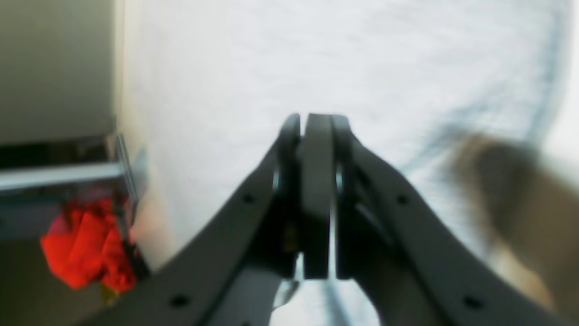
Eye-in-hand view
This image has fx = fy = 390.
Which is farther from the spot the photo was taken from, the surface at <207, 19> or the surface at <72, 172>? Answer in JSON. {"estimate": "surface at <72, 172>"}
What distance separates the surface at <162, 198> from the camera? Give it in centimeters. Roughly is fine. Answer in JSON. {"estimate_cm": 82}
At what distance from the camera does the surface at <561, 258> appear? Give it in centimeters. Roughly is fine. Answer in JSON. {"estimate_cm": 14}
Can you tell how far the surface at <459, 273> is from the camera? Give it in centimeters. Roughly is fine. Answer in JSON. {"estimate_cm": 6}
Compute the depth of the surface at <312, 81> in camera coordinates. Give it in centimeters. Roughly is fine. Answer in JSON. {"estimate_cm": 27}
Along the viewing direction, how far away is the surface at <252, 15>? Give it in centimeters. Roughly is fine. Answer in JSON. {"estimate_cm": 33}
